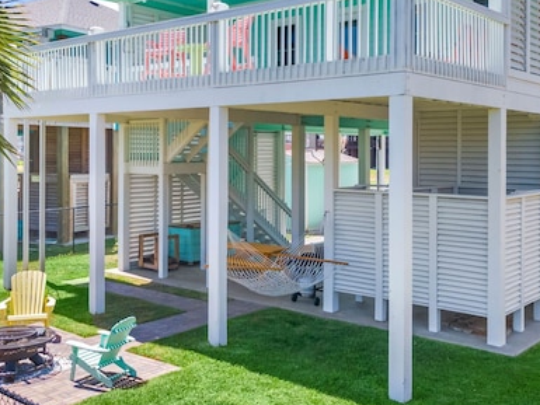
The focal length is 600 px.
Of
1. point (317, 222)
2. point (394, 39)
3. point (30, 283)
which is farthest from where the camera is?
point (317, 222)

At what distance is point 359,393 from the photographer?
6.30 metres

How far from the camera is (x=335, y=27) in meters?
6.66

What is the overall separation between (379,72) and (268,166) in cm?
1208

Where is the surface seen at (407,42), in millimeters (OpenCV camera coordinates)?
(1378, -1606, 5931)

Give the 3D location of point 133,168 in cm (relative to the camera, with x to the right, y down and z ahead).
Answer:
(-280, -70, 1226)

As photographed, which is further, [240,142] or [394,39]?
[240,142]

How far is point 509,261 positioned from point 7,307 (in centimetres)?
674

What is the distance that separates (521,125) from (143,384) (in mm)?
7298

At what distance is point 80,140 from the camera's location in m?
18.0

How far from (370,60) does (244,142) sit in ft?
25.1

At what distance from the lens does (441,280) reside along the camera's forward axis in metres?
8.38

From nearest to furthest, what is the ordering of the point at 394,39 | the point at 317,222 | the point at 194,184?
the point at 394,39, the point at 194,184, the point at 317,222

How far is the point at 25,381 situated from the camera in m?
6.61

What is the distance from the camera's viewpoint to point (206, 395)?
6.18 meters

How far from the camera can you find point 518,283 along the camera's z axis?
27.4 feet

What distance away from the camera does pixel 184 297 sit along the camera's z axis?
10505mm

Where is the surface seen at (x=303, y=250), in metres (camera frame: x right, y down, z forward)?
(0.64, 0.90, 11.68)

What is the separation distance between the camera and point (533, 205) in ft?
28.8

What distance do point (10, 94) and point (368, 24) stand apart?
371 cm

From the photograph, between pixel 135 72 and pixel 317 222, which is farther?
pixel 317 222

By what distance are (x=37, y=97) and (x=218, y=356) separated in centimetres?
586

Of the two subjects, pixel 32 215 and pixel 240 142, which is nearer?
pixel 240 142
